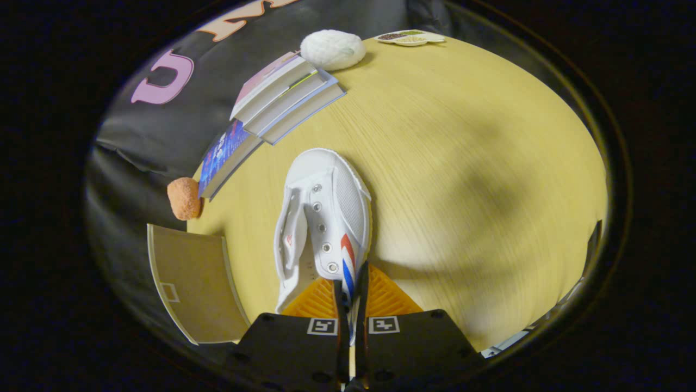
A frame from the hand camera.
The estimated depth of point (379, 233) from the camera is 6.6 in.
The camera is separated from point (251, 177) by 11.6 in.
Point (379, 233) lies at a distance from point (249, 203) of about 9.4 in.
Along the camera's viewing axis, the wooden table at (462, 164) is 5.8 in out.
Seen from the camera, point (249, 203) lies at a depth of 11.0 in.
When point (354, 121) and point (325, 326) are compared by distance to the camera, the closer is point (325, 326).
